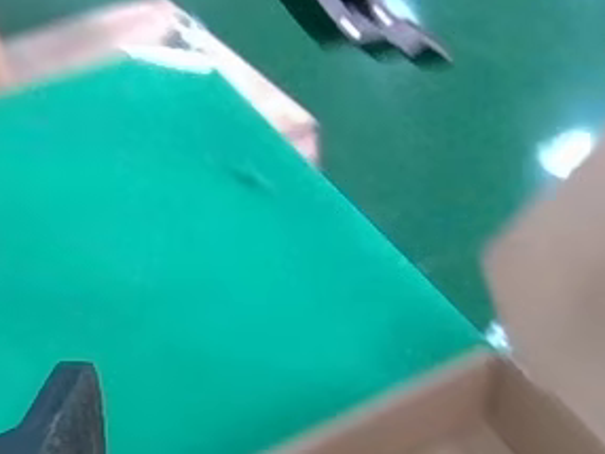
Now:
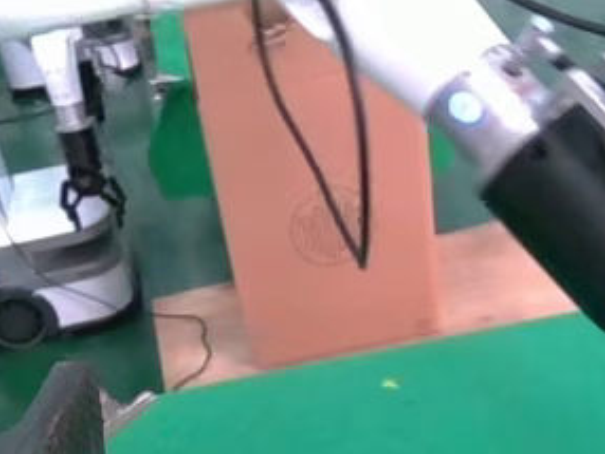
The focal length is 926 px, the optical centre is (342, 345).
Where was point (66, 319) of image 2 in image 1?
out of view
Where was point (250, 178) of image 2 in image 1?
out of view
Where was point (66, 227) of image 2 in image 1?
out of view
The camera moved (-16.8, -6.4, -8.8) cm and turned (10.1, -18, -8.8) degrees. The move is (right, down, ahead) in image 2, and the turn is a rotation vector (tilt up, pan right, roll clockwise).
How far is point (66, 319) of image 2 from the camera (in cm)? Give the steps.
Match in image 1: out of view, so can't triangulate
Depth ≈ 205.8 cm
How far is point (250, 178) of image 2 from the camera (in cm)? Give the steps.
Match in image 1: out of view, so can't triangulate
Depth ≈ 153.0 cm
